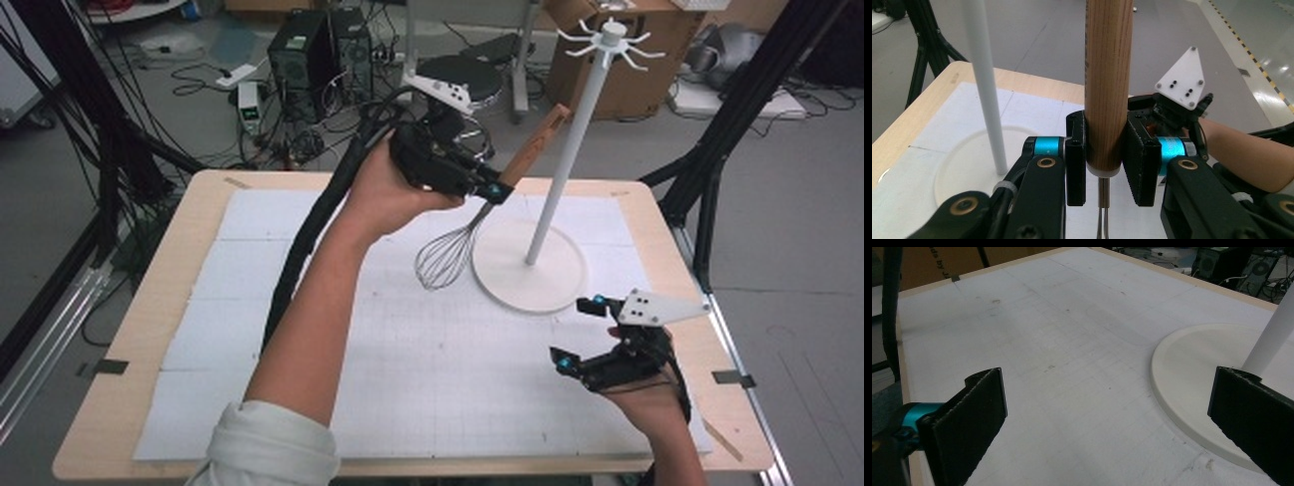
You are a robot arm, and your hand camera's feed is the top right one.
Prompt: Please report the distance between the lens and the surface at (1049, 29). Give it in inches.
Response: 78.5 inches.

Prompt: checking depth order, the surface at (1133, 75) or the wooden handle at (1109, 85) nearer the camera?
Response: The wooden handle at (1109, 85).

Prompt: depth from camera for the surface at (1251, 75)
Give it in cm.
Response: 213.3 centimetres.

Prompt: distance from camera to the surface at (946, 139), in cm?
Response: 41.4 centimetres.

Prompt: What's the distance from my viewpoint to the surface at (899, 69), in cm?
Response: 133.8 centimetres.

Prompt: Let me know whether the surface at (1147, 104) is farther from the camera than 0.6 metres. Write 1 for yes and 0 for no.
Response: 0

